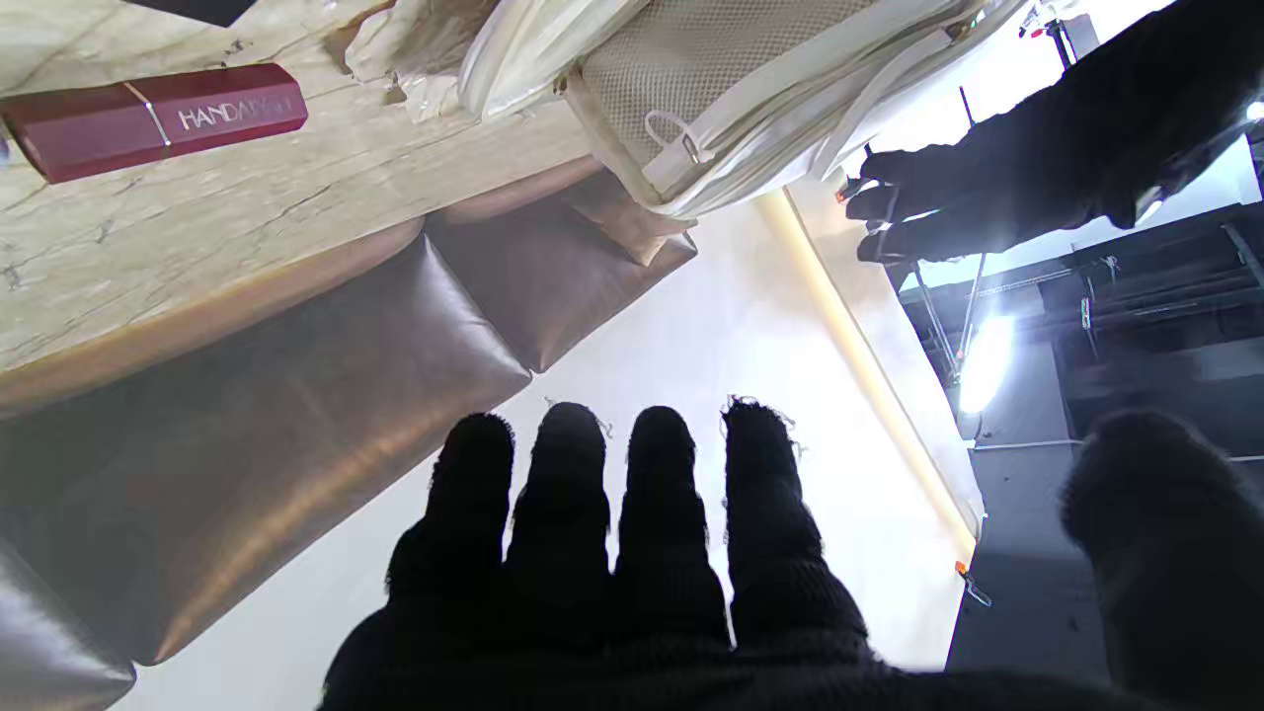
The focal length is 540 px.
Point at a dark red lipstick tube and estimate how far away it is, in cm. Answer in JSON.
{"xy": [149, 119], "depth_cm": 17.2}
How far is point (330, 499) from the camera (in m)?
0.457
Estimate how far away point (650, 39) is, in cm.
31.6
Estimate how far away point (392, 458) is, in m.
0.499
